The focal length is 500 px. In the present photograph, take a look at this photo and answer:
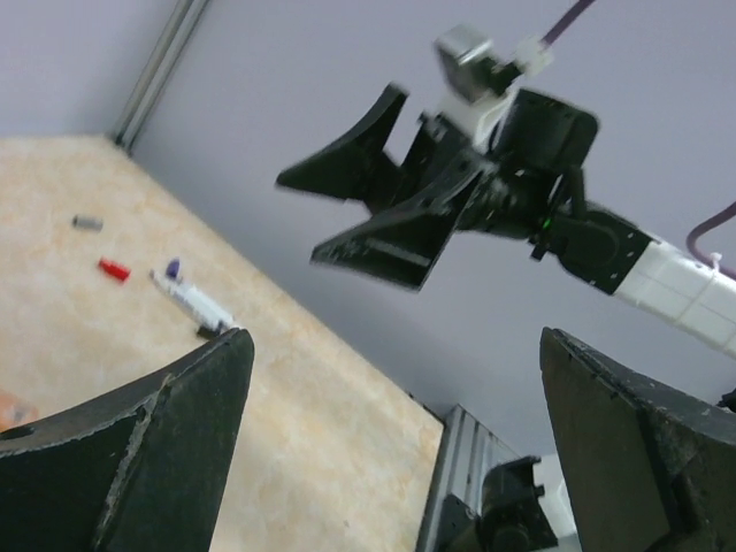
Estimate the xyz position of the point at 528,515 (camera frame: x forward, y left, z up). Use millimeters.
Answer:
(472, -156, -233)

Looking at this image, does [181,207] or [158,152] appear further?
[158,152]

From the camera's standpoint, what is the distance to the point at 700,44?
61.6cm

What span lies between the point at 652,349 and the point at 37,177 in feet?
2.889

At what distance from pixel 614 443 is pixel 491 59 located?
0.921 ft

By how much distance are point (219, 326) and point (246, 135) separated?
1.175ft

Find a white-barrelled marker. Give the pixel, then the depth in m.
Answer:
(192,301), 0.619 m

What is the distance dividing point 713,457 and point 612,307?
74.6cm

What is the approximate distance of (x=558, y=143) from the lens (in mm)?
374

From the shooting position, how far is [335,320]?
0.869 m

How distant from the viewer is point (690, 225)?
2.218 feet

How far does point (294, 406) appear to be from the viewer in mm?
601

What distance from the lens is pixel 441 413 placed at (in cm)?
85.8

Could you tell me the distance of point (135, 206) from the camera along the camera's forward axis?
711 millimetres

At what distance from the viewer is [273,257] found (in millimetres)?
866

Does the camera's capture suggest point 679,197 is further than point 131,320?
Yes

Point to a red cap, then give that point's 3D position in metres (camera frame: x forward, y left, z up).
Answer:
(114,270), at (0.577, 0.287, 0.006)

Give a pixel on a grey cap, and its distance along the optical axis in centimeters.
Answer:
(85, 222), 61.0 centimeters

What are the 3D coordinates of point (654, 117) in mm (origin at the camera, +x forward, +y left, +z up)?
(653, -392, 216)

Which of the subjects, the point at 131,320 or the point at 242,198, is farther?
the point at 242,198
